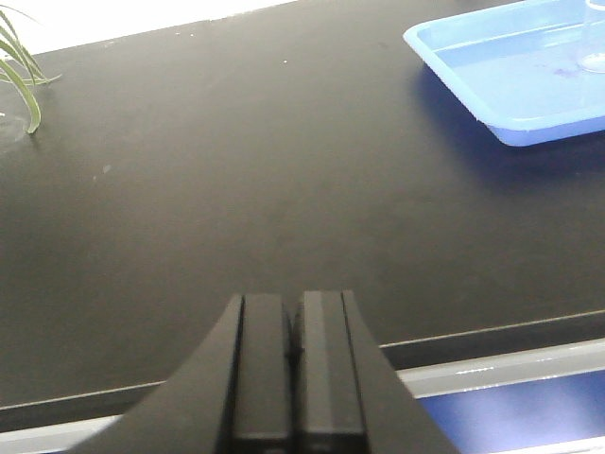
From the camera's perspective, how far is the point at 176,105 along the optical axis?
1.791 feet

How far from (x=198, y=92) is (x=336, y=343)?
516 millimetres

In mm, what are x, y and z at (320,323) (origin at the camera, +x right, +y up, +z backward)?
(6, -24, -98)

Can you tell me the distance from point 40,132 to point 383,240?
1.466 ft

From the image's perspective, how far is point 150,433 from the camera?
0.065m

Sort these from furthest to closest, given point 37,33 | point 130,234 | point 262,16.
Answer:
point 37,33
point 262,16
point 130,234

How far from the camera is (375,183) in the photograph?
0.357m

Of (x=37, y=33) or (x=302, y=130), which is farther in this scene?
(x=37, y=33)

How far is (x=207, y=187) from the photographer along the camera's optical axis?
0.396 meters

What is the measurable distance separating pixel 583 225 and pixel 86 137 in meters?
0.476

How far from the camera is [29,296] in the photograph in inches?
12.98

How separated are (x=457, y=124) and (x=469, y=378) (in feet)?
0.738

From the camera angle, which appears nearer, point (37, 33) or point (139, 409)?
point (139, 409)

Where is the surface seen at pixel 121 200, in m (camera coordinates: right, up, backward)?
(-0.147, 0.006, -0.406)

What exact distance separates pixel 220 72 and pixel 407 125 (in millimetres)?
288

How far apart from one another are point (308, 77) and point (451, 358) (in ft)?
1.231

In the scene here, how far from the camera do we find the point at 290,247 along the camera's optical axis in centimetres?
31.8

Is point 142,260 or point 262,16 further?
point 262,16

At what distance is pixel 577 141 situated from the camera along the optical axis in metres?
0.351

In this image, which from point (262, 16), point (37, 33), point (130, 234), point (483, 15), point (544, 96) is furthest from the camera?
point (37, 33)

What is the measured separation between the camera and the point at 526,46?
1.646ft

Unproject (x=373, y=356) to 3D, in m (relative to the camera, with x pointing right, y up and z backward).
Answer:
(0.016, -0.028, -0.089)

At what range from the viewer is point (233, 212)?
0.362 meters
